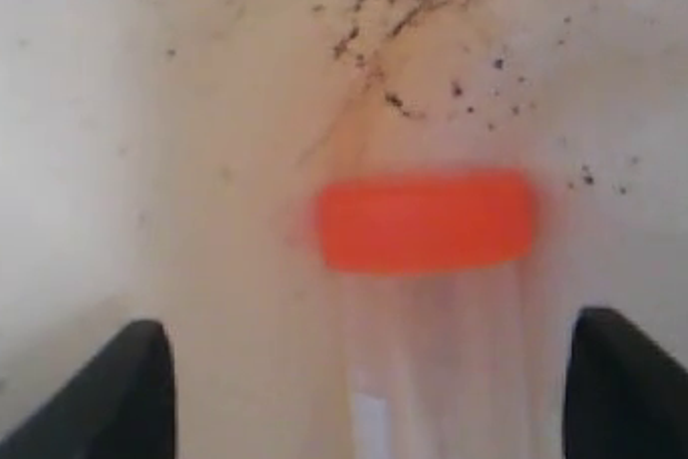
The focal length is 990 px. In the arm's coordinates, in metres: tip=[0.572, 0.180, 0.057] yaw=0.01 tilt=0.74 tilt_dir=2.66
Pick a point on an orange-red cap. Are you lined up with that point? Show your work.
Orange-red cap: at (430, 225)
Going straight down, the gripper lands at: (547, 315)
Offset right in the picture ≈ -0.013 m
Offset up in the picture ≈ 0.014 m
Picture right, in the arm's axes = (cos(yaw), sin(yaw)) = (cos(0.01), sin(0.01)) = (1.000, 0.010)
Picture up, in the arm's axes = (-sin(yaw), cos(yaw)) = (-0.010, 1.000)
Move = offset right × picture right + offset up × picture up = -0.013 × (1.000, 0.010) + 0.014 × (-0.010, 1.000) = (-0.013, 0.014) m
Goal = tip + move = (0.572, 0.180) + (-0.013, 0.014) = (0.559, 0.194) m
Length of the move = √((-0.013)² + 0.014²) = 0.019 m
Lined up (within 0.02 m)? 0.019 < 0.02, so yes
